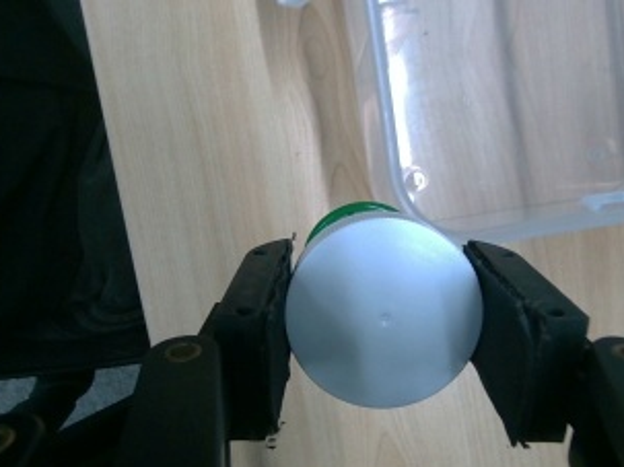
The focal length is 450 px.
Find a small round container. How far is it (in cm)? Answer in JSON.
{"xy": [384, 305], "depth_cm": 8.6}
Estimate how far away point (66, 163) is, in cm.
32.0
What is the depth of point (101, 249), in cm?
34.7
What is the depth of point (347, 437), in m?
0.29
